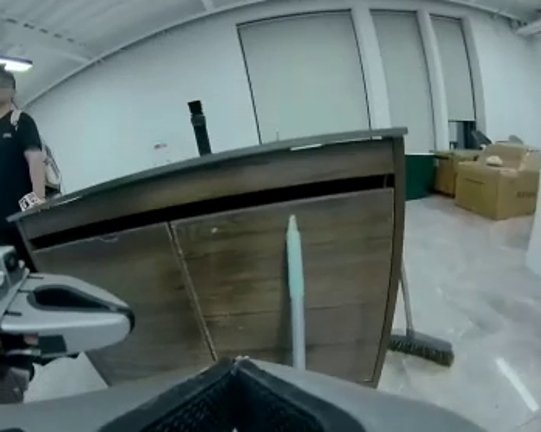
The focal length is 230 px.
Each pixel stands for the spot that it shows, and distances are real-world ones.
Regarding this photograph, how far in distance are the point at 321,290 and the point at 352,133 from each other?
0.262 m

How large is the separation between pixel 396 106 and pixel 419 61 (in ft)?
2.688

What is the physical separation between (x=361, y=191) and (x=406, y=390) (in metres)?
0.725

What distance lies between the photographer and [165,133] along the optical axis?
3083 millimetres

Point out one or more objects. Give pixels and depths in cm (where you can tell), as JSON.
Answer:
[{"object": "person", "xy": [11, 158]}, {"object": "thin handle", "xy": [406, 301], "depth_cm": 64.2}]

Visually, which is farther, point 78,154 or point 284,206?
point 78,154

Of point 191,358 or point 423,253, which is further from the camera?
point 423,253

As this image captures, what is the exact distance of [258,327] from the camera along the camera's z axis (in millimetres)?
433

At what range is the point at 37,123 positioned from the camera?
9.520 ft

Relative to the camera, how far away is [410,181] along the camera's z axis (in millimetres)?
2649

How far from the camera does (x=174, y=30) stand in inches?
106.76

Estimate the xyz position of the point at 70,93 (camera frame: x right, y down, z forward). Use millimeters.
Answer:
(-3144, -2138, 2832)

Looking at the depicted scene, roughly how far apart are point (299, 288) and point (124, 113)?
3799 mm

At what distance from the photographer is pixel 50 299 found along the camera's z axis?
0.504ft

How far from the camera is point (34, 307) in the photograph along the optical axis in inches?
4.97

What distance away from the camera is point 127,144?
122.04 inches

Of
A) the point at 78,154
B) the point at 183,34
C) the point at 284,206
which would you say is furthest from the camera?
the point at 78,154

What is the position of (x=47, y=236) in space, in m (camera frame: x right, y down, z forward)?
(-0.481, 0.031, 0.373)
